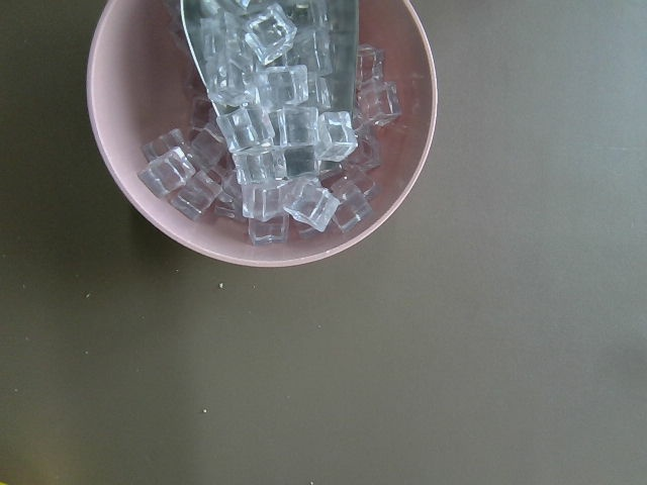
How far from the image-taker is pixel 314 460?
1.243 feet

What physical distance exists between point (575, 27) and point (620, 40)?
0.141 ft

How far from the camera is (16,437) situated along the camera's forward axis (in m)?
0.349

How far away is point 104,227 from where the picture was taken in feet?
1.152

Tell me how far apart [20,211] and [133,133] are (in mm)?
124

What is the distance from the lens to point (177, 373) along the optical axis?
0.362m

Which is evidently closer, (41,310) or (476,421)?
(41,310)

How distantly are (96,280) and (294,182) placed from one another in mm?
178

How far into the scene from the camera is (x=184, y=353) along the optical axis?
36.2 cm

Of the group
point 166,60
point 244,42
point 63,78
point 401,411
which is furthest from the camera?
point 401,411

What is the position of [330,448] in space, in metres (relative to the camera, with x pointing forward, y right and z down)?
(0.380, 0.004, 0.169)

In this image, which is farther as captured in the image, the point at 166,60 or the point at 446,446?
the point at 446,446

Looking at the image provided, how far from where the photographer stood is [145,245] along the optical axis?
1.166ft

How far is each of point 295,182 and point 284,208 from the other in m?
0.018

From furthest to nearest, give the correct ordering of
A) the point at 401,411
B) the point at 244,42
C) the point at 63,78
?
1. the point at 401,411
2. the point at 63,78
3. the point at 244,42

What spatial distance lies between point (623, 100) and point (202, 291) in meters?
0.389

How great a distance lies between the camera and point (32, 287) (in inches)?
13.63

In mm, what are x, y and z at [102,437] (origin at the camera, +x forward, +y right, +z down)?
(357, -170, 150)

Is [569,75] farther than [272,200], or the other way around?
[569,75]

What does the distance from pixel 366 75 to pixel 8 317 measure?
31.4 centimetres

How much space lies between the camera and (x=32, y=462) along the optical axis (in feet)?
1.151

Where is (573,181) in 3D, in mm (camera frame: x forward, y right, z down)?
(398, 212, -51)

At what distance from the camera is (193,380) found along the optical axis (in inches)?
14.33
